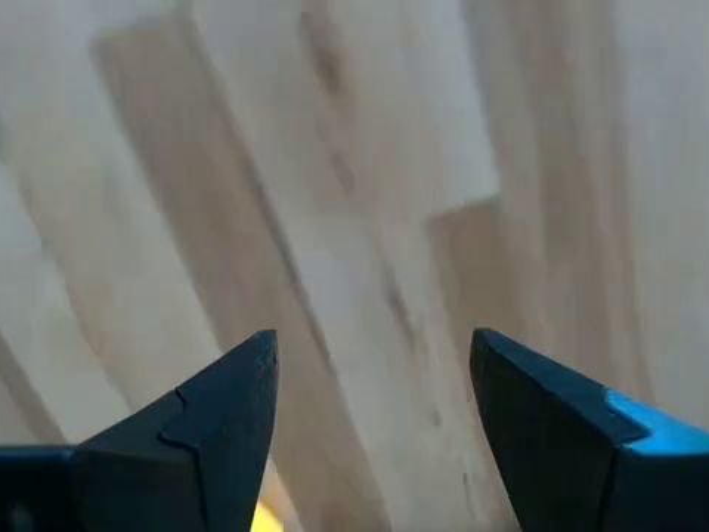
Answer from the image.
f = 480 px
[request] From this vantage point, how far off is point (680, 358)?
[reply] Estimated at 0.228 meters.
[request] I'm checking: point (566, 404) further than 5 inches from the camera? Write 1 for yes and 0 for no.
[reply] 0
